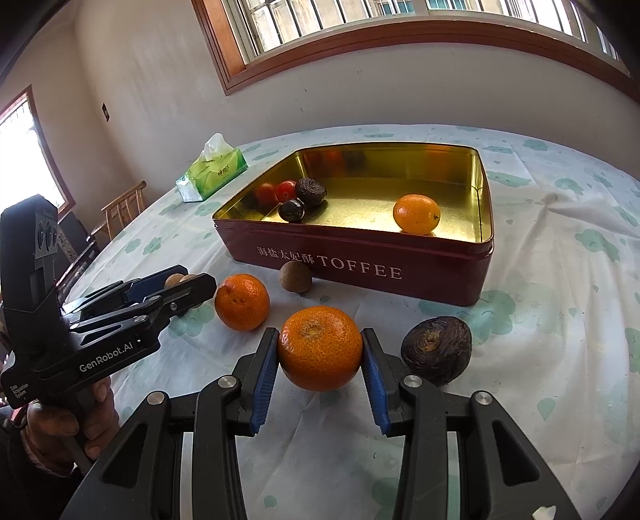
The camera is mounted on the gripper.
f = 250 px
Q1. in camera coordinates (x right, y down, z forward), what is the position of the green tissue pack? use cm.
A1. (-19.6, -21.7, 43.0)

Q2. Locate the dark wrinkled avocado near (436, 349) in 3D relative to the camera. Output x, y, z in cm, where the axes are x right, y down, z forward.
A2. (5.7, 3.7, 10.5)

